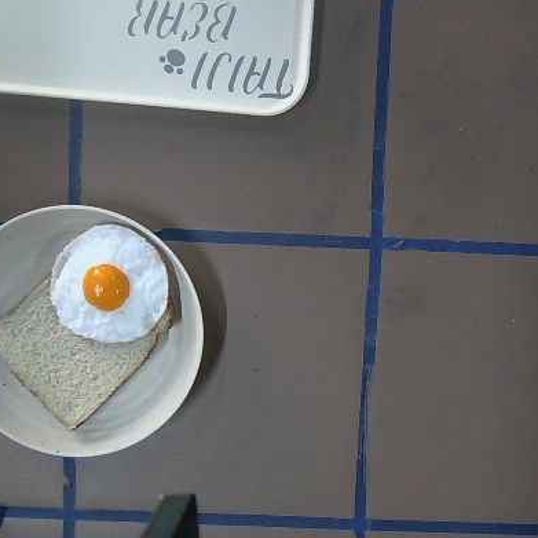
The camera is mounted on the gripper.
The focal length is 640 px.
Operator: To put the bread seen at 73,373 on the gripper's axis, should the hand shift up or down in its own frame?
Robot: down
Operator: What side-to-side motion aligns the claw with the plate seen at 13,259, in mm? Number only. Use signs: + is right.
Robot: -273
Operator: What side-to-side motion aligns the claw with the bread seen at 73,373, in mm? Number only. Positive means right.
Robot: -226
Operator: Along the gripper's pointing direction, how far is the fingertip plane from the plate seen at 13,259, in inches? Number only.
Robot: 13.8
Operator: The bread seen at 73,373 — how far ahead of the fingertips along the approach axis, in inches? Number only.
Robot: 13.5
